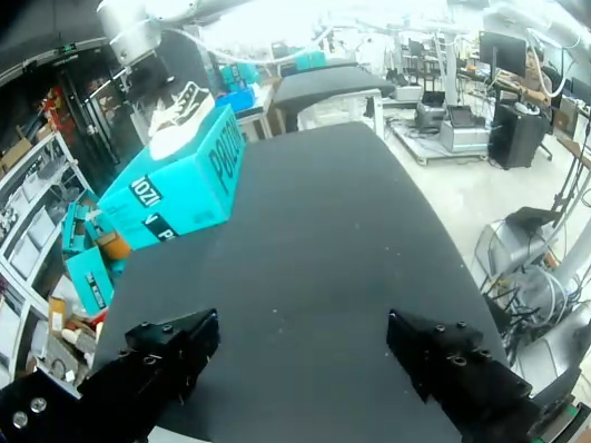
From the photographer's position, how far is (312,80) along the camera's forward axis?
152.4cm

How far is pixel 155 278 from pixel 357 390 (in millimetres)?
408

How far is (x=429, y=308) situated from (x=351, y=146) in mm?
461

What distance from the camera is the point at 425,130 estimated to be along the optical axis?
191.3 centimetres

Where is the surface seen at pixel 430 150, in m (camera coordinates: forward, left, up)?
(1.674, -1.116, 0.603)

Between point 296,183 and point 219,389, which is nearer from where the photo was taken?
point 219,389

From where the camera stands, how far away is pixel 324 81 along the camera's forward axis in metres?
1.408

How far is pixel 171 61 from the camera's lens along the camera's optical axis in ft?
4.040

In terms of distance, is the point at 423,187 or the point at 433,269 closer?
the point at 433,269

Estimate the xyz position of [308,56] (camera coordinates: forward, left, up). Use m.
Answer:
(2.291, -0.142, 1.966)

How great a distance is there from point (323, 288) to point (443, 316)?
0.548 feet

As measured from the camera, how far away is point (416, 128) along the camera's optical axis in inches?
79.13

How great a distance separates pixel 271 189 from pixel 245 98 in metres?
1.097

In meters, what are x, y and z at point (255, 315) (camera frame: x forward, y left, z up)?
(0.304, 0.056, -0.129)

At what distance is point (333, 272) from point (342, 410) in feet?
0.619

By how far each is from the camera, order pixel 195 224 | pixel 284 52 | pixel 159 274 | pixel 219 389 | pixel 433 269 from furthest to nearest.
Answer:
pixel 284 52
pixel 195 224
pixel 159 274
pixel 433 269
pixel 219 389

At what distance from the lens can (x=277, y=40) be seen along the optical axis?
12.702 feet

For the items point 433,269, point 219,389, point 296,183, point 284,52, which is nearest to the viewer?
point 219,389

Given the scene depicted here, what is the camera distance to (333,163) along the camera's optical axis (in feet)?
1.771

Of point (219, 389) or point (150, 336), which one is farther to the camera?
point (219, 389)

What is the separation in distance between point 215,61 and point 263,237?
70.91 inches

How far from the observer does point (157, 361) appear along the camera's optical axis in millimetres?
55

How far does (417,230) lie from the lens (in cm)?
34.0
